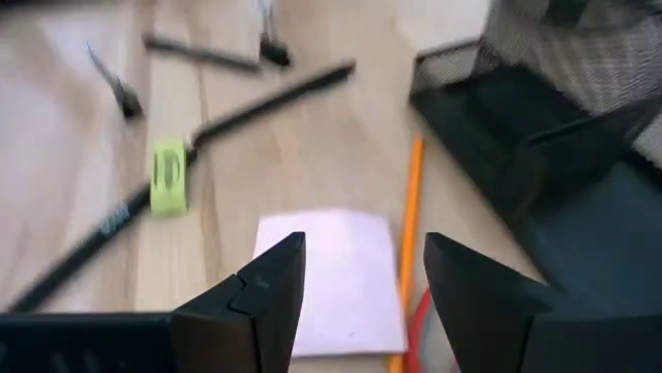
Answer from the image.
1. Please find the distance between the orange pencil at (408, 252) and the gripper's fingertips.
I estimate 77 millimetres.
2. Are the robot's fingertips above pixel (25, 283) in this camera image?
Yes.
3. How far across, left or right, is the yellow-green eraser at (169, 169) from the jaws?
About 114 millimetres left, I think.
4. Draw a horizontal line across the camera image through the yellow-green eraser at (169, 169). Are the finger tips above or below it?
The finger tips appear below the yellow-green eraser at (169, 169) in the camera image.
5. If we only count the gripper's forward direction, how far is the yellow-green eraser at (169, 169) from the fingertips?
I'd say 105 millimetres.
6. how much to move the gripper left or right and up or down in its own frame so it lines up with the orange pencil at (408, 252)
Go 30 millimetres right and 39 millimetres down.
